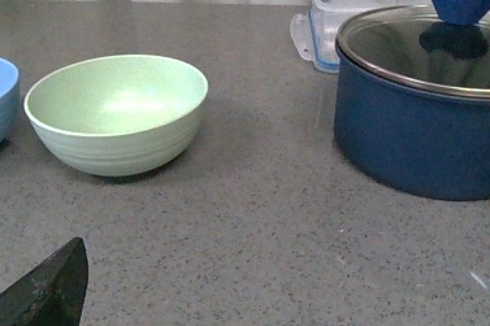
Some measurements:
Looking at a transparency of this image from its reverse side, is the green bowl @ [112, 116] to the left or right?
right

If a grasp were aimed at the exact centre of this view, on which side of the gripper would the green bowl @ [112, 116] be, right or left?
left

